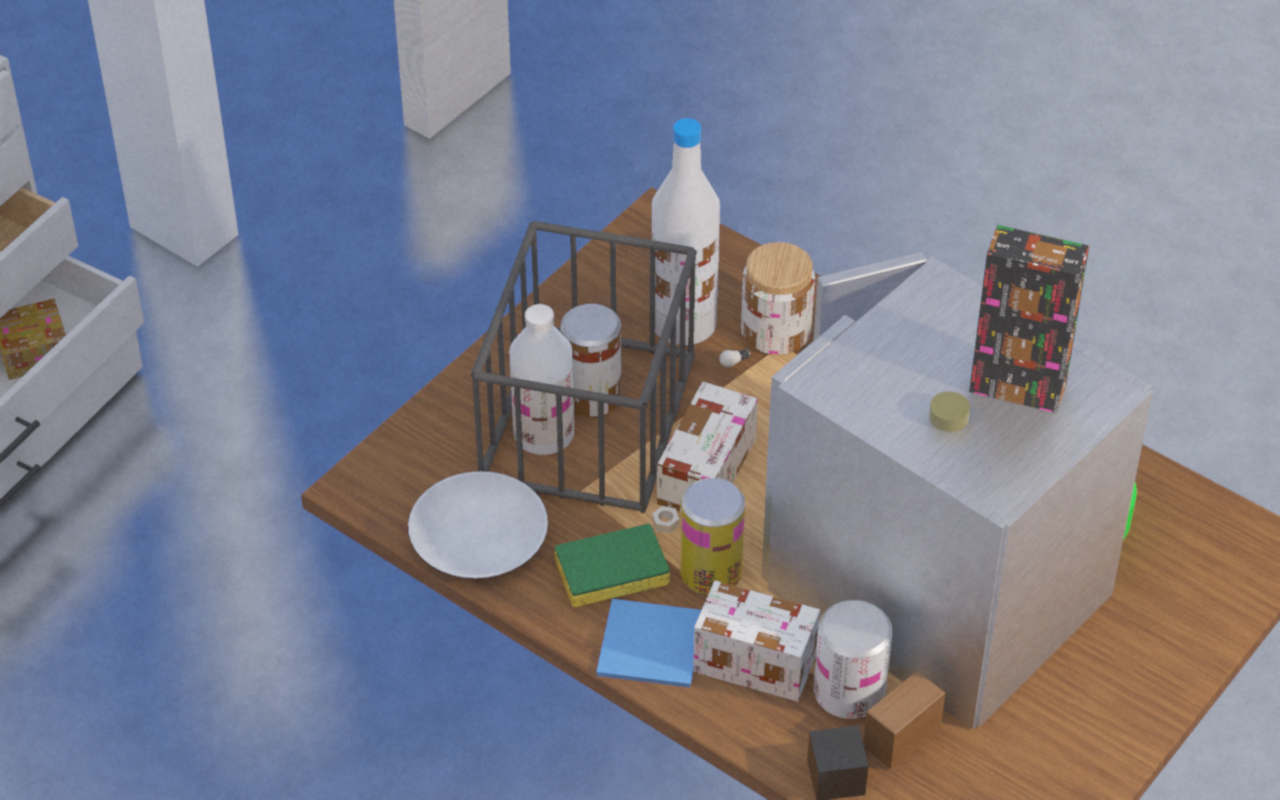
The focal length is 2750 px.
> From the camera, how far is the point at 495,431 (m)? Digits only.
3.07
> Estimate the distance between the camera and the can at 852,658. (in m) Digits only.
2.74
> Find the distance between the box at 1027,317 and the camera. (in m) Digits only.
2.60
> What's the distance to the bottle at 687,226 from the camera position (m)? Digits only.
3.05
